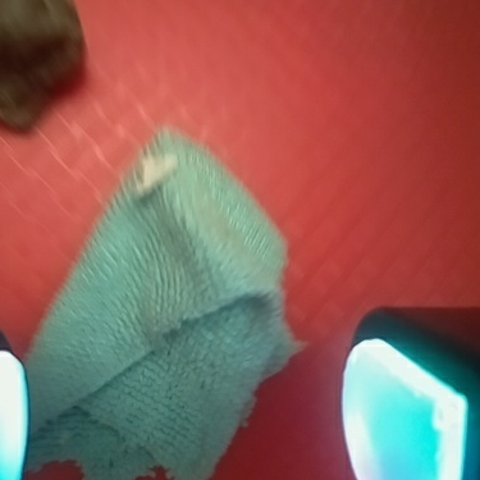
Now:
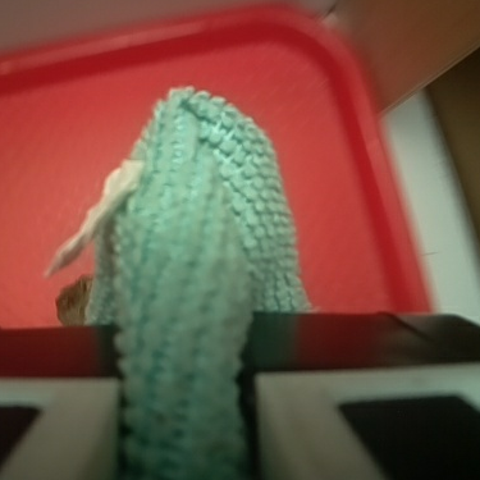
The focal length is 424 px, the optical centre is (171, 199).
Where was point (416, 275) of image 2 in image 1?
out of view
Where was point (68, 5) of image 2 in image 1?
out of view
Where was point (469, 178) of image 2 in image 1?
out of view
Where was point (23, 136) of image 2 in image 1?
out of view
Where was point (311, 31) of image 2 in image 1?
out of view
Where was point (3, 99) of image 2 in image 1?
out of view
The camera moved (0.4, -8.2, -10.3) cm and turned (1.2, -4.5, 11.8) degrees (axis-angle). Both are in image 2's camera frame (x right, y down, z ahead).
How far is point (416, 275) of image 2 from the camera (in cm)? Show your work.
Match in image 1: out of view, so can't triangulate
Estimated depth: about 21.3 cm
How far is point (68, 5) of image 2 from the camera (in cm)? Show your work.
Match in image 1: out of view, so can't triangulate
Estimated depth: about 20.9 cm
